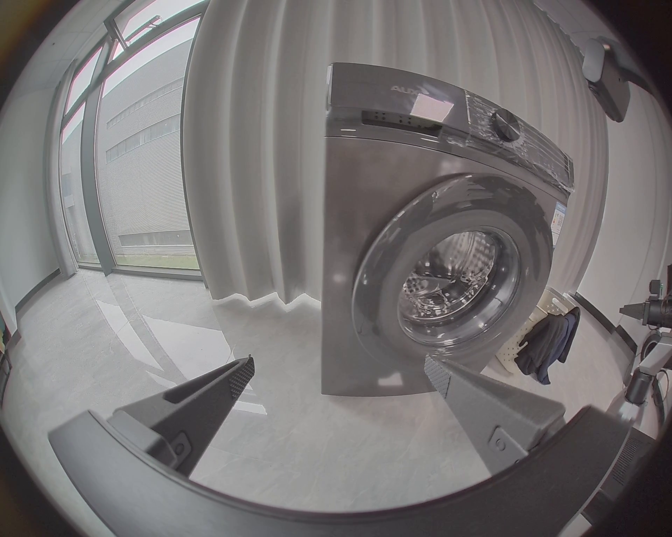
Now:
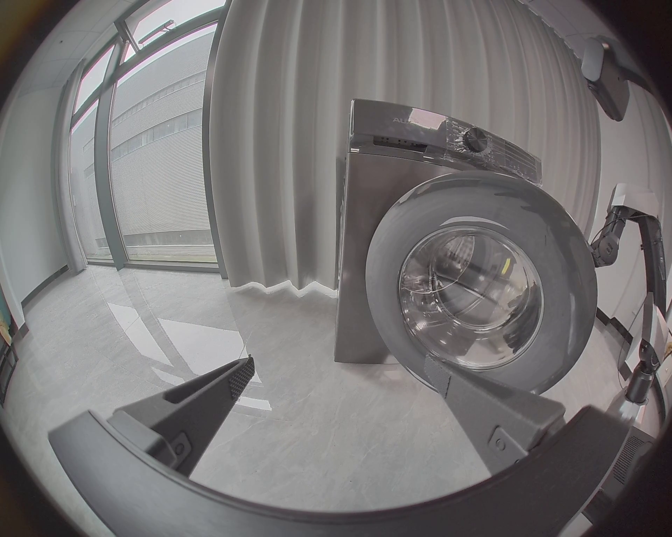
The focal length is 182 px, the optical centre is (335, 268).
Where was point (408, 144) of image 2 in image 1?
[414, 126]
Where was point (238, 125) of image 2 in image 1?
[215, 119]
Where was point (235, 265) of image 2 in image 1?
[216, 276]
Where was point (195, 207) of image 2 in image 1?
[176, 212]
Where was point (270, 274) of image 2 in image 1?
[254, 286]
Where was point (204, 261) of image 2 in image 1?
[189, 268]
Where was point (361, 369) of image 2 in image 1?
[352, 402]
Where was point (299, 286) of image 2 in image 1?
[286, 300]
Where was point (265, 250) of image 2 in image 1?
[247, 259]
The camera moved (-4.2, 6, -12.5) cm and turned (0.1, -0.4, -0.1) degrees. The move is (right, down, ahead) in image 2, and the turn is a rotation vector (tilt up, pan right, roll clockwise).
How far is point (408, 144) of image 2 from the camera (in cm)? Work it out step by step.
Match in image 1: (414, 126)
Lens distortion: too large to triangulate
Estimated depth ≈ 33.1 cm
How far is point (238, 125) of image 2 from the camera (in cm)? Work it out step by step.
Match in image 1: (215, 119)
Lens distortion: too large to triangulate
Estimated depth ≈ 69.7 cm
